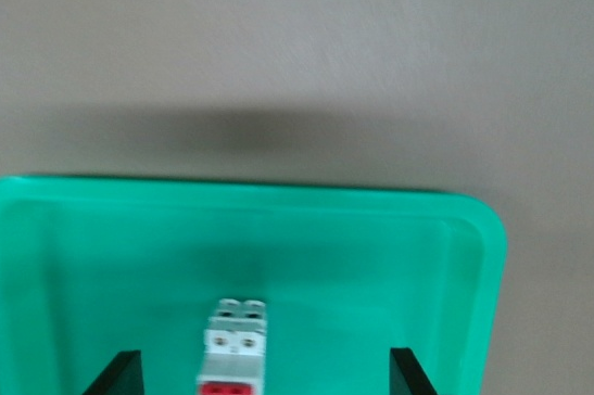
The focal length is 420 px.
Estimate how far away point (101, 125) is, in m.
0.267
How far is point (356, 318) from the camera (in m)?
0.303
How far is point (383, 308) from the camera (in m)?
0.301
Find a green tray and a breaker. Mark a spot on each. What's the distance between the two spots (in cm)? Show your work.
Green tray: pixel (97, 267), depth ~ 29.4 cm
Breaker: pixel (231, 374), depth ~ 24.5 cm
Offset across the image ~ 11.6 cm
Depth offset = 29.4 - 24.5 = 4.9 cm
Distance = sqrt(offset across the image**2 + depth offset**2) = sqrt(11.6**2 + 4.9**2) = 12.6 cm
